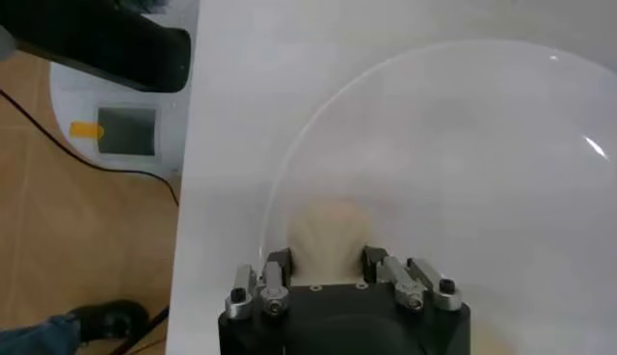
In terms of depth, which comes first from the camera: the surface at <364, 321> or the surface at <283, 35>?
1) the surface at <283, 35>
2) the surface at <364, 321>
2
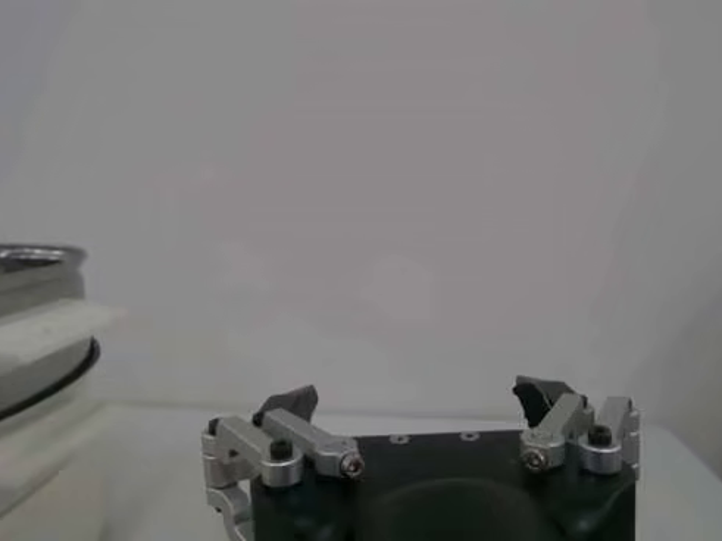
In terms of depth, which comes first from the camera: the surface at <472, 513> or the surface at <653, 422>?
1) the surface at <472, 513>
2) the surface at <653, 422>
1
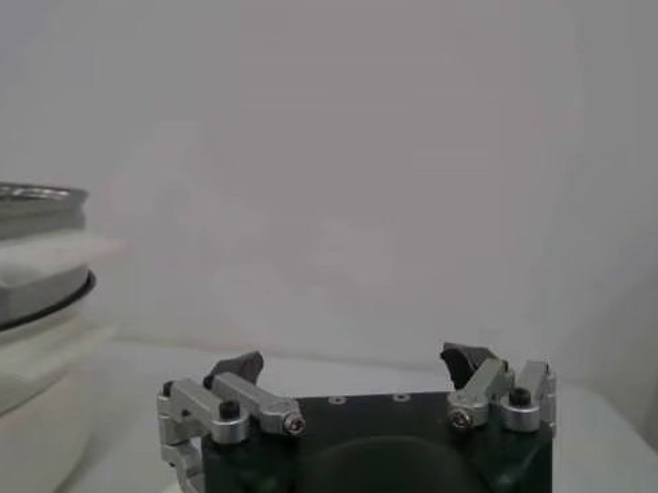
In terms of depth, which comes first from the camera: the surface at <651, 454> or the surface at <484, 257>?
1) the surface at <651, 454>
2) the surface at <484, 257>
1
